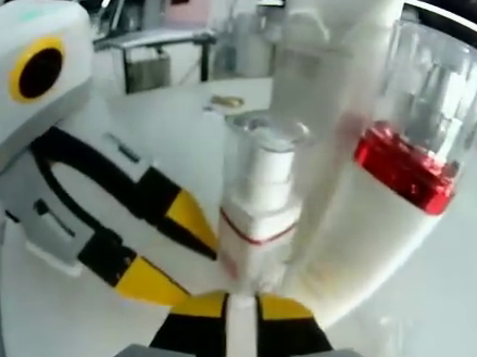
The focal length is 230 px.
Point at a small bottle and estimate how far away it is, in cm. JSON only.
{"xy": [261, 203], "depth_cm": 8.0}
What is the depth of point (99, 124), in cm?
11.1
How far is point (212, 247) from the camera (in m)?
0.130
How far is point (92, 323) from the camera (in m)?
0.111
